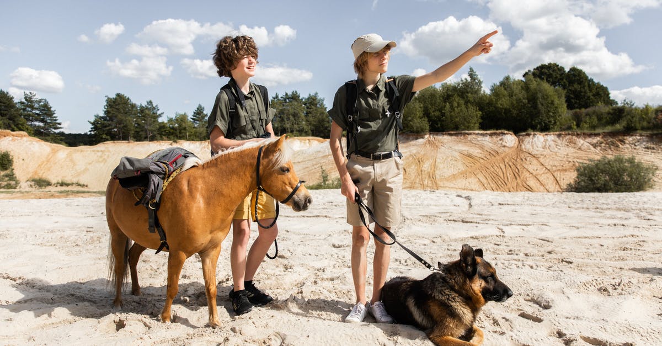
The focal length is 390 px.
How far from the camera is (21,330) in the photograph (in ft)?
11.9

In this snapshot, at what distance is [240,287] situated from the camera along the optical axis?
4156mm

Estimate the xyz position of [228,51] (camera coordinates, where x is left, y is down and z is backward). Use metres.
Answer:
(1.01, -1.19, -3.82)

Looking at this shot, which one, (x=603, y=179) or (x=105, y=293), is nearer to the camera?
(x=105, y=293)

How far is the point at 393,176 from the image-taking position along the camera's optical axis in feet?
12.4

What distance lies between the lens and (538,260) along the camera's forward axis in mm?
5891

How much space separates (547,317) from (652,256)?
11.5ft

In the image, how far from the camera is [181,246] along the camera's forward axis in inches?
139

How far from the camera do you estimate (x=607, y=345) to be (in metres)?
3.25

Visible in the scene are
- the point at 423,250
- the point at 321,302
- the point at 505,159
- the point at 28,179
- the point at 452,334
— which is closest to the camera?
the point at 452,334

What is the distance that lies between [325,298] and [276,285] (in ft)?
2.72

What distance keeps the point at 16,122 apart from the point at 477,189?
2086 inches

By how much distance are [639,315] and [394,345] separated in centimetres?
261

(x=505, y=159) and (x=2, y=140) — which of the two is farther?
(x=2, y=140)

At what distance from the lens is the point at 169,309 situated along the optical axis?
12.4ft

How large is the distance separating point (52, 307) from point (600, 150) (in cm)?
2582

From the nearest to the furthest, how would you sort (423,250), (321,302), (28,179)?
1. (321,302)
2. (423,250)
3. (28,179)

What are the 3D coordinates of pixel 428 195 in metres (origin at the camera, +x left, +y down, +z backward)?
(-3.10, 0.70, -12.29)

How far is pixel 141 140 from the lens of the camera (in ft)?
163

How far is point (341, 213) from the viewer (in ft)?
33.5

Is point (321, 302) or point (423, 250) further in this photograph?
point (423, 250)

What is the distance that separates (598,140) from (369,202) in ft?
79.6

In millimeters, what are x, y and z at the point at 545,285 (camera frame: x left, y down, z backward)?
(-2580, 1348, -4676)
